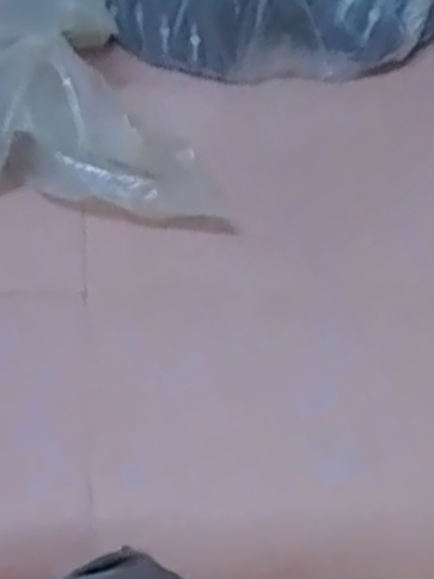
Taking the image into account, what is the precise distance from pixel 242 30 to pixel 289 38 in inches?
2.77

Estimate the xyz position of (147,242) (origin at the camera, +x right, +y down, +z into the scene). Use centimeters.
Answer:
(-9.2, -6.0, 118.7)

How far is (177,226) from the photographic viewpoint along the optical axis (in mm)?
1171

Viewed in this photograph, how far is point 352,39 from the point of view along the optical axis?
1314mm

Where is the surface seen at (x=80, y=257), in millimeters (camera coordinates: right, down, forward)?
(-181, -42, 1197)

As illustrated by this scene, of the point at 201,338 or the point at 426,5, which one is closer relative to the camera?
the point at 201,338

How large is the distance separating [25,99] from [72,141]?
86 mm

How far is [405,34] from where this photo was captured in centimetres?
133.4

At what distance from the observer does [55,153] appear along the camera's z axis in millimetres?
1107

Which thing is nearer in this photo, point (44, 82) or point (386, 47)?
point (44, 82)

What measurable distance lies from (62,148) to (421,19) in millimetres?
559

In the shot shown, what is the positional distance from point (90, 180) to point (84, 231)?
0.283 ft

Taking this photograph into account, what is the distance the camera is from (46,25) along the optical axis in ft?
3.592

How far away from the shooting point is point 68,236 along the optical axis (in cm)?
118.8

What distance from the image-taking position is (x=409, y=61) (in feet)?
4.495

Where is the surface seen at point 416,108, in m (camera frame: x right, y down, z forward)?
(0.288, -0.263, 1.389)

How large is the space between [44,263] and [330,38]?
0.506 m

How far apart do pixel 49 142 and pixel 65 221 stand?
0.345 ft

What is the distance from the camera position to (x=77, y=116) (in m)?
1.119

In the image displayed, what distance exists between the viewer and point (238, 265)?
1168 millimetres
